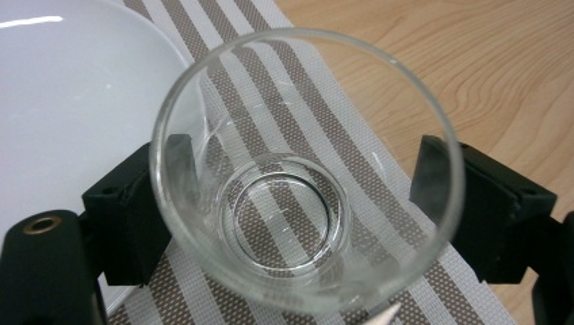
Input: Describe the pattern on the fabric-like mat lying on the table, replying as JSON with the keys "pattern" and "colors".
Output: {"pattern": "stripes", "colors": ["brown", "white"]}
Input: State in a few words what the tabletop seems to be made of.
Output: Light wood or wood-look laminate
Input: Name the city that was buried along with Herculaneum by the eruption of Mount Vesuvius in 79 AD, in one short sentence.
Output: Pompeii was buried by that eruption.
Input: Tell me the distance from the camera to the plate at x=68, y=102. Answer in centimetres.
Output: 15.9
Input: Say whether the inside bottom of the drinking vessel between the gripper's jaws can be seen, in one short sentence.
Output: Yes, the inside bottom of the vessel can be seen.
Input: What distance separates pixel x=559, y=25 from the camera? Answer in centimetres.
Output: 23.7
